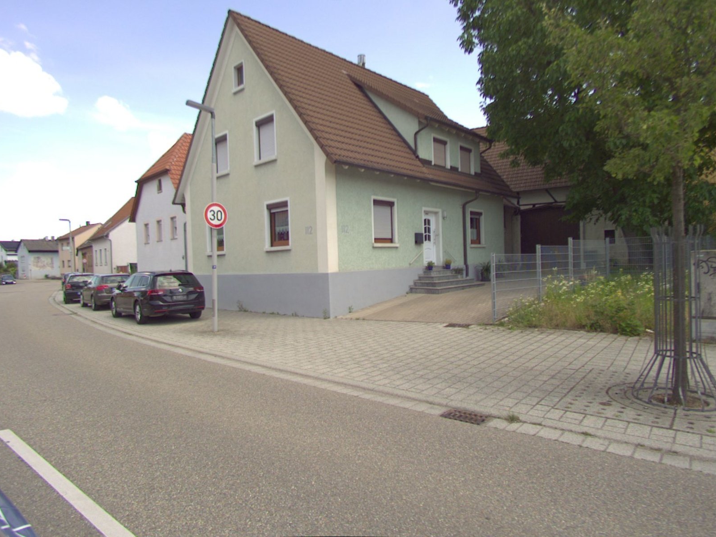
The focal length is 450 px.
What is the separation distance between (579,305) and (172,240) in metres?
19.8

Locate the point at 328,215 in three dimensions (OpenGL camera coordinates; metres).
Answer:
(-0.84, 1.43, -12.39)

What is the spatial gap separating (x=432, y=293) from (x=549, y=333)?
590 cm

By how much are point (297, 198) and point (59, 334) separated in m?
7.00

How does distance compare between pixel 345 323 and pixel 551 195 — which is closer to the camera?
pixel 345 323

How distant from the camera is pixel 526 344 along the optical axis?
779 centimetres

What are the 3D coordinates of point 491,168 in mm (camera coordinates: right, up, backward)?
(6187, 4510, -21020)

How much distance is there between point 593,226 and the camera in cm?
2720

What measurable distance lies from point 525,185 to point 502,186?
10.0m

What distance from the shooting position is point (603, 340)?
7983mm

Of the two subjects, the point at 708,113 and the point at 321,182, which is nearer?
the point at 708,113

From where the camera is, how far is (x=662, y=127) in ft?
13.6

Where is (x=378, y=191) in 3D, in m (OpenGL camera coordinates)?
(0.63, 2.35, -14.05)

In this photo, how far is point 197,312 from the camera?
1312 cm

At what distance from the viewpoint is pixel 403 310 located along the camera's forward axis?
12387 millimetres

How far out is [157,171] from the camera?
77.4 ft

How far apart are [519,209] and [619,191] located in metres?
11.3

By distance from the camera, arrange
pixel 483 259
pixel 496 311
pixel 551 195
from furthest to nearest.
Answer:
pixel 551 195, pixel 483 259, pixel 496 311

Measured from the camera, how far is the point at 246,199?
14932 mm

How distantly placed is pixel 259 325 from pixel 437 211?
8.49 meters

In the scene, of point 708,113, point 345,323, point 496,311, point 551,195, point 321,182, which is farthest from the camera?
point 551,195

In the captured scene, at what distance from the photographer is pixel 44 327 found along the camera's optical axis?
12.0m

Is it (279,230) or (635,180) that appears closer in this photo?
(279,230)
